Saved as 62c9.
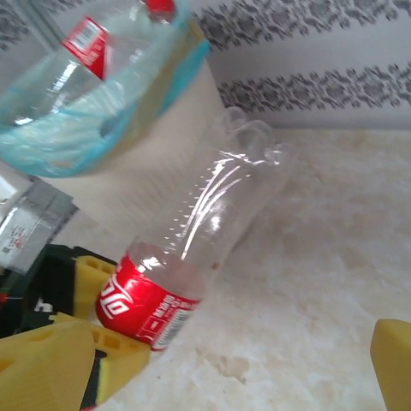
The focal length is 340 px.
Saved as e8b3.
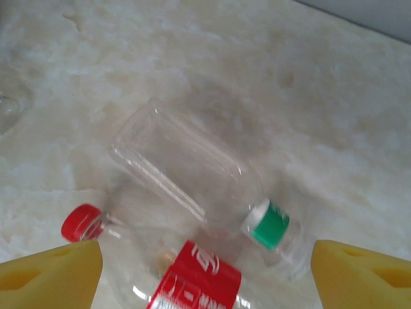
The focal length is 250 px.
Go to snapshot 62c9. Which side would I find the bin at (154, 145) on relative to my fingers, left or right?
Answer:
left
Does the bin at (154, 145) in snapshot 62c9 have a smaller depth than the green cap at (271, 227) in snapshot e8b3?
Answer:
nope
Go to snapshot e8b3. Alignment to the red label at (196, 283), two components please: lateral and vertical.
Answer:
left: 0.6 cm; down: 6.8 cm
